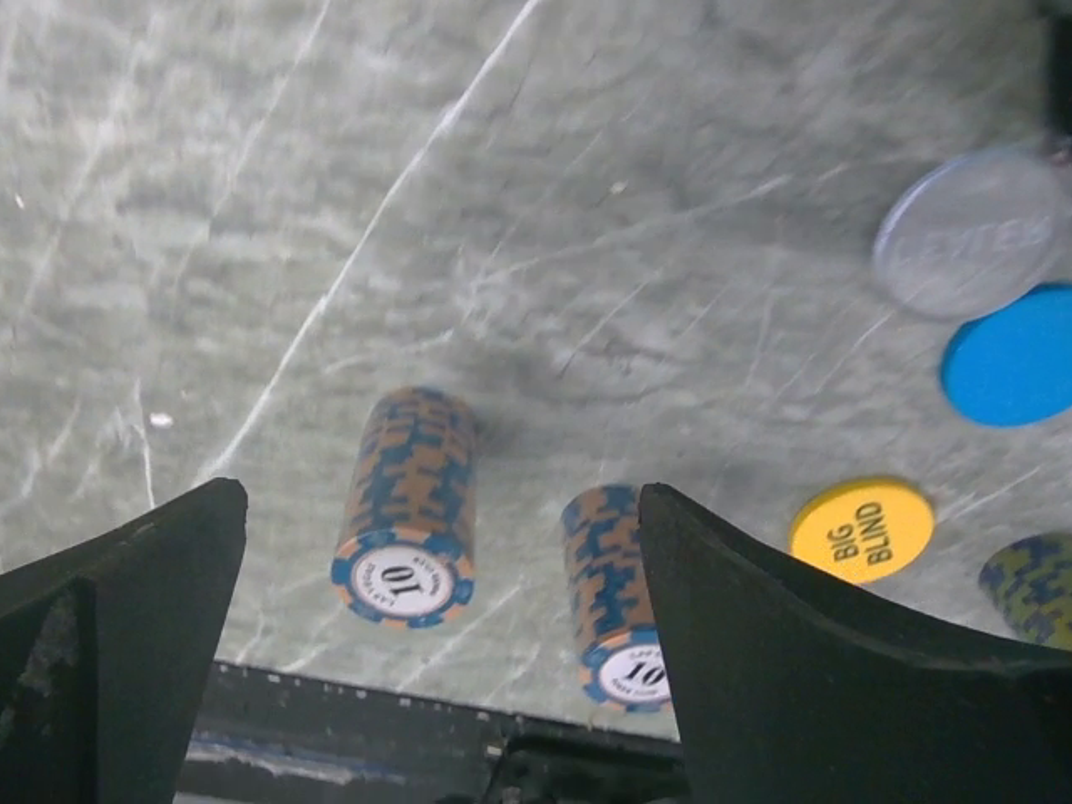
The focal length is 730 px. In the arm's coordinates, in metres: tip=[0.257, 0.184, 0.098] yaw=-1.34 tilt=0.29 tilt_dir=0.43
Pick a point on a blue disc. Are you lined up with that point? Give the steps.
Blue disc: at (1030, 355)
Going straight down, the gripper lands at: (466, 297)
Error right in the image ≈ 0.175 m
Error up in the image ≈ -0.015 m
Image right, in the arm's axes = (cos(yaw), sin(yaw)) = (cos(-1.34), sin(-1.34)) = (0.229, -0.973)
Image up, in the arm's axes = (-sin(yaw), cos(yaw)) = (0.973, 0.229)
Move = error right × image right + error up × image up = 0.175 × (0.229, -0.973) + (-0.015) × (0.973, 0.229) = (0.025, -0.174) m
New position = tip + move = (0.257, 0.184) + (0.025, -0.174) = (0.282, 0.010) m
Length of the move = √(0.025² + (-0.174)²) = 0.176 m
Lined up (within 0.02 m)? 0.176 ≥ 0.02, so no
